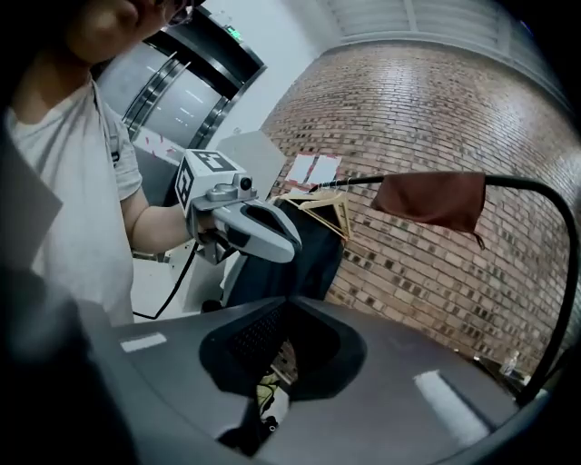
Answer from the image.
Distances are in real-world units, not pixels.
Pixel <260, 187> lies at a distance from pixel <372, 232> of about 100.6 centimeters.
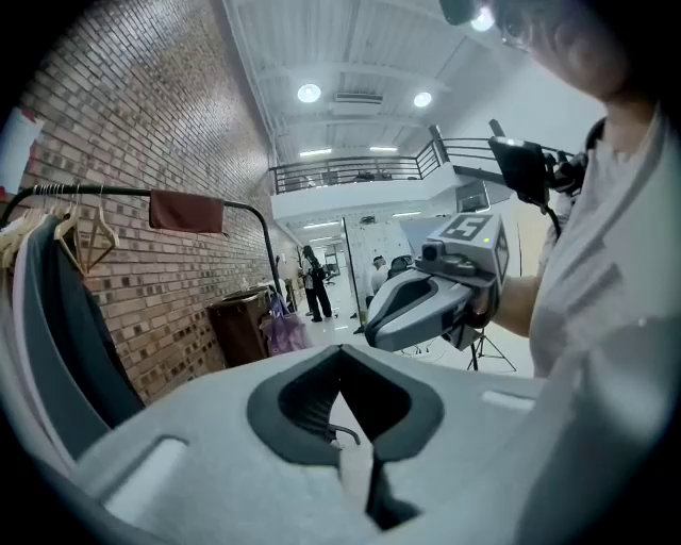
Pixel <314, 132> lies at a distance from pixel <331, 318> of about 550.6 centimeters.
